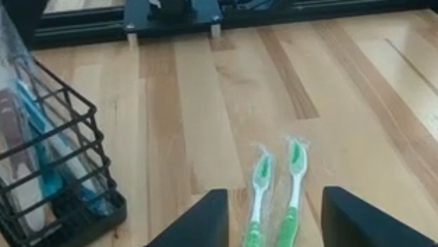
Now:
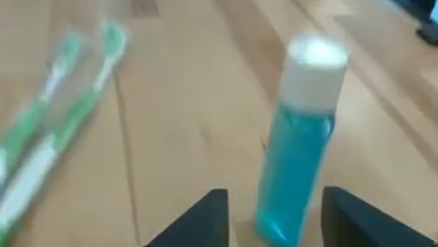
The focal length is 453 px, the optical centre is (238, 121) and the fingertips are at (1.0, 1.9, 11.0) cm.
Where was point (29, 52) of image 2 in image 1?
[227, 166]
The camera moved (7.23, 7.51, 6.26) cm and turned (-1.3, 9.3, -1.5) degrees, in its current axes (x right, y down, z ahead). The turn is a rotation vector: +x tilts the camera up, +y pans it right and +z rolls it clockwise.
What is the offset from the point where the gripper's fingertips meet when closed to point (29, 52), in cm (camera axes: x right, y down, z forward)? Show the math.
Same point in image 1: (227, 166)
Lens distortion: small
Corrected for the turn = (227, 166) rotated by (1.3, -9.3, 1.5) degrees = (152, 155)
Parallax in x = 152 - 29 = 123 px
Pixels from centre = 152 - 238 = -86 px
Depth = (focal length * move right - pixels from centre * move ahead) / parallax = (453 * 7.23 - (-86) * 6.26) / 123 = (3275.19 - (-538.36)) / 123 = 3813.55 / 123 = 31.0 cm
Right of the camera = (x - centre x) * depth / focal length = (29 - 238) * 31.0 / 453 = -14.3 cm
Down from the camera = (y - centre y) * depth / focal length = (52 - 121) * 31.0 / 453 = -4.7 cm
Offset = (right, down, depth) - fingertips = (-14.3, -4.7, 31.0) - (1.0, 1.9, 11.0) = (-15.3, -6.6, 20.0) cm
Would the fingertips close on that exact spot? no
